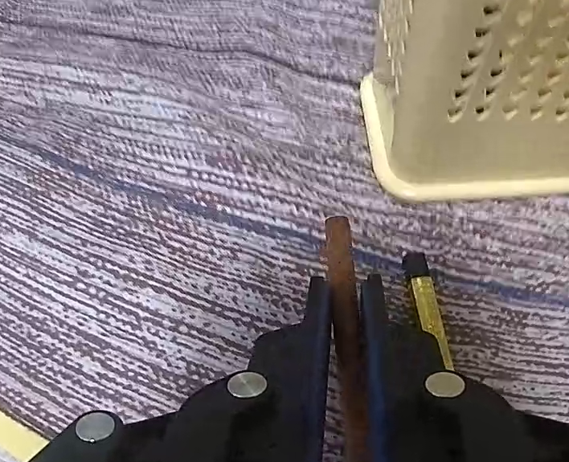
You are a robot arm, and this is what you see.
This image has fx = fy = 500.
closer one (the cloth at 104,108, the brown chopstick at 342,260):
The brown chopstick.
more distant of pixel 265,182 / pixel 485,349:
Pixel 265,182.
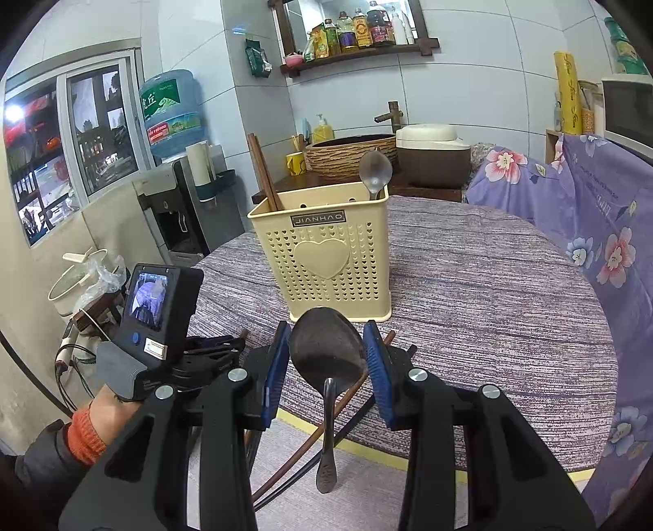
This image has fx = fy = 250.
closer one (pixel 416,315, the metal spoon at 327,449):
The metal spoon at 327,449.
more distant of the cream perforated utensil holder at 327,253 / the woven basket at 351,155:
The woven basket.
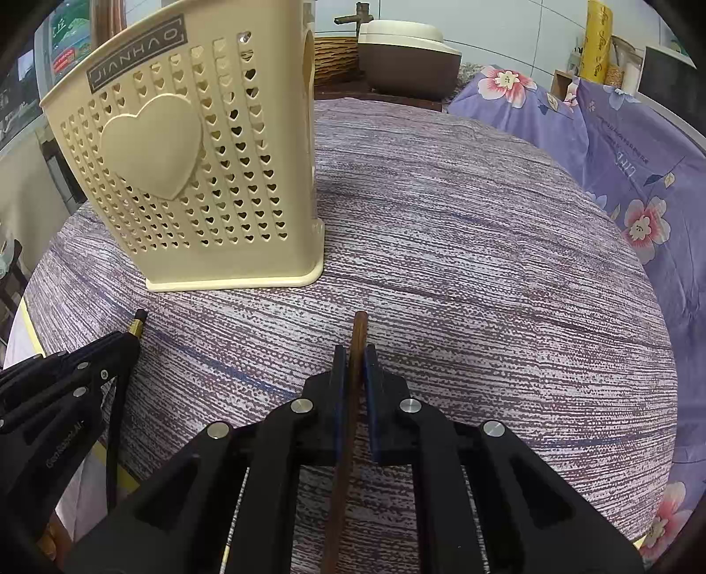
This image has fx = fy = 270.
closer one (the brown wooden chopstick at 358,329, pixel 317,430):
Pixel 317,430.
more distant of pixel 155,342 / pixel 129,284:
Pixel 129,284.
